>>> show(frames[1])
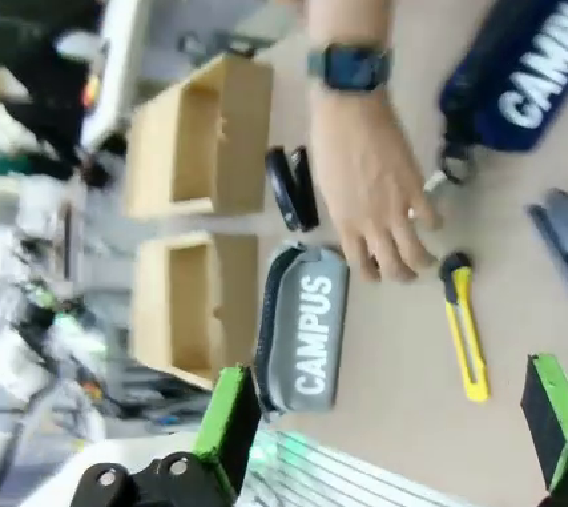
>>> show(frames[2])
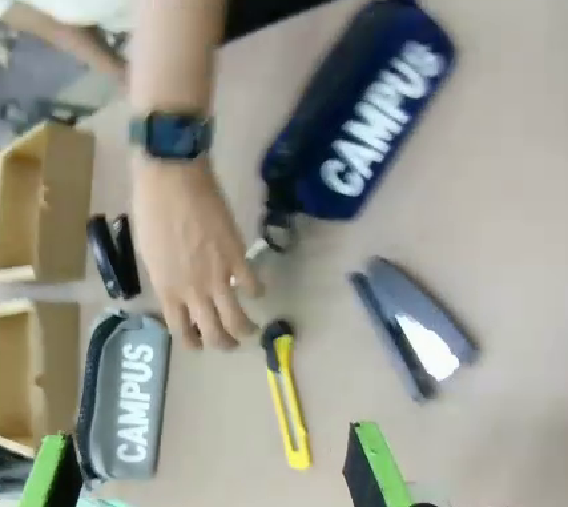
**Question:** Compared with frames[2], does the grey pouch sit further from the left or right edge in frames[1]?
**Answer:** left

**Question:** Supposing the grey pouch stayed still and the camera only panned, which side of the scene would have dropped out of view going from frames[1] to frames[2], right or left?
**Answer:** left

